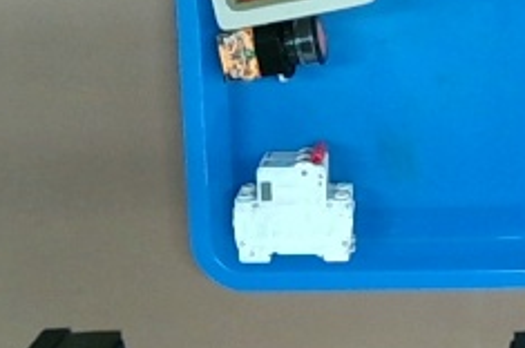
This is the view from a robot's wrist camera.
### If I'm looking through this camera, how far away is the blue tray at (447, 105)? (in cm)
The camera is 58.7 centimeters from the blue tray at (447, 105).

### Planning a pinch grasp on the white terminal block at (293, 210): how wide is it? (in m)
Close to 0.077 meters.

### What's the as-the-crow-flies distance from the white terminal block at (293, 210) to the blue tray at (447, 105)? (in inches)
About 4.9 inches apart.

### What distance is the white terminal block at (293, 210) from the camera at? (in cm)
Looks like 56.5 centimeters.

